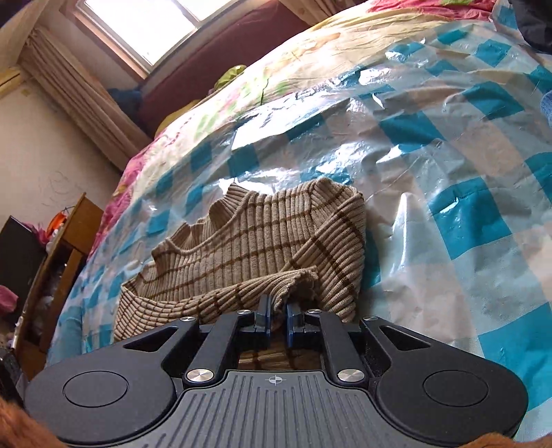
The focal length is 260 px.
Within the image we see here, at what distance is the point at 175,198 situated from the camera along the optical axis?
48.1cm

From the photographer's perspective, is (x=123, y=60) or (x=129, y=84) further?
(x=129, y=84)

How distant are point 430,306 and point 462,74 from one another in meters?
0.286

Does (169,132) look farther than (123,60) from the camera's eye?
No

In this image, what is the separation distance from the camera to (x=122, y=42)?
5.093 ft

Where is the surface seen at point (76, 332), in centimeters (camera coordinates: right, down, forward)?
(-50.0, 23.4, 46.4)

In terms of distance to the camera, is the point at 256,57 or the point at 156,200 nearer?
the point at 156,200

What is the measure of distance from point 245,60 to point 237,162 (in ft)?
5.700

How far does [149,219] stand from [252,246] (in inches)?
13.66

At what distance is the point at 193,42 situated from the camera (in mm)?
1590

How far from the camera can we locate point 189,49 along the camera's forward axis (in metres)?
1.631

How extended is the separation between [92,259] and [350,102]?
86.9 centimetres

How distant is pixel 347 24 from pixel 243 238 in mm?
815

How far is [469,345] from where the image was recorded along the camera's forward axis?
4.02 inches

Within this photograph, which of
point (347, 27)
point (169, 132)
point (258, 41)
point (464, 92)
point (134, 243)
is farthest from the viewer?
point (258, 41)

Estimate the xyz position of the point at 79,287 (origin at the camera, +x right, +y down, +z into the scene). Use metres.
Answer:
(-0.668, 0.165, 0.671)

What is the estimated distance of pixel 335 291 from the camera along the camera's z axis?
171mm

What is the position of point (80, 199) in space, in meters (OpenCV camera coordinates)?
(-1.255, -0.252, 1.283)

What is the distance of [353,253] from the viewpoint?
0.183 metres

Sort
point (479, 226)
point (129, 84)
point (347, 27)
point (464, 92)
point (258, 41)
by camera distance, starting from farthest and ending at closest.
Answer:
1. point (129, 84)
2. point (258, 41)
3. point (347, 27)
4. point (464, 92)
5. point (479, 226)

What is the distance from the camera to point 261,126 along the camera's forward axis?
408mm

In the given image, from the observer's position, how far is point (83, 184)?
5.893 feet

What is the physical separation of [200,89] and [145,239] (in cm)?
182.7
